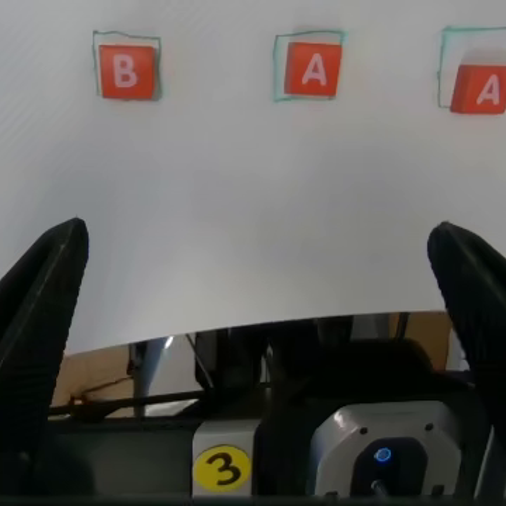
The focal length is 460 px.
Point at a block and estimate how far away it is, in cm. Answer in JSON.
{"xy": [482, 90], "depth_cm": 28.4}
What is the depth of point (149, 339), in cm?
35.5
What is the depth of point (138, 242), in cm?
32.2
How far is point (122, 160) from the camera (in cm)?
29.9
